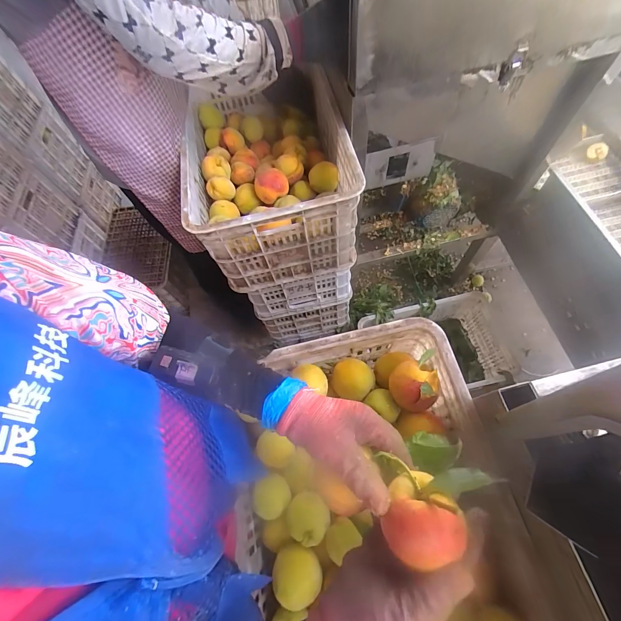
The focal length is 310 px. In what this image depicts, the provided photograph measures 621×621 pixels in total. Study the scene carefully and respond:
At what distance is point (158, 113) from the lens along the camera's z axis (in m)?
0.592

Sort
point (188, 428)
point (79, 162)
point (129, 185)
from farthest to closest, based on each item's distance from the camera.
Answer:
point (79, 162) → point (129, 185) → point (188, 428)

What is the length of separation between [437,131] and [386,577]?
0.857 meters

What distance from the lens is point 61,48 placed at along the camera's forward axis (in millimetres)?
489

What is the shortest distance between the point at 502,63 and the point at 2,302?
2.787 feet

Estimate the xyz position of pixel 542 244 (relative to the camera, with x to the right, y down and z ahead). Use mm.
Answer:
(866, -246, 1153)

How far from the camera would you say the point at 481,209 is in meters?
1.164

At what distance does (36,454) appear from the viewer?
15.6 cm

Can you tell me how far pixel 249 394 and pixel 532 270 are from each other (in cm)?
130.6

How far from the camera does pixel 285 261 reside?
74.1 centimetres

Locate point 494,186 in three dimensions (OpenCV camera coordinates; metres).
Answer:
(0.643, -0.434, 1.081)

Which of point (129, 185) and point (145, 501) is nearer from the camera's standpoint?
point (145, 501)

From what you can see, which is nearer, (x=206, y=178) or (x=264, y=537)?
(x=264, y=537)

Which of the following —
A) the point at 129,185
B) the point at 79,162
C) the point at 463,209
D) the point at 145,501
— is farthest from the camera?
the point at 79,162

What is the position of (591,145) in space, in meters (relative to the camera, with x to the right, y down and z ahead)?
(1.087, -0.636, 1.194)

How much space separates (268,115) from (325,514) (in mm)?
975

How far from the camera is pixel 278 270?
775 millimetres

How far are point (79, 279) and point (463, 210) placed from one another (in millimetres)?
1252

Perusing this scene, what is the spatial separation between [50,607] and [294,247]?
0.616m

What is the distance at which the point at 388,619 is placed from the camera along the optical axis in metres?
0.223

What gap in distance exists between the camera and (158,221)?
0.784 meters

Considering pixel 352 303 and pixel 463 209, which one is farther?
pixel 352 303

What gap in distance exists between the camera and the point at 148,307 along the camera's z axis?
313 mm
